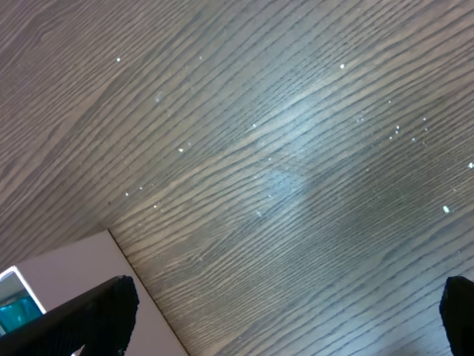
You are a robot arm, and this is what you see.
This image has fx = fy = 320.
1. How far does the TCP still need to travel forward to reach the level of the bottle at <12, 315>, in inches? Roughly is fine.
7
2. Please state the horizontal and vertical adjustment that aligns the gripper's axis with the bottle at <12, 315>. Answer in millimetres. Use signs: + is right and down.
(-284, 197)
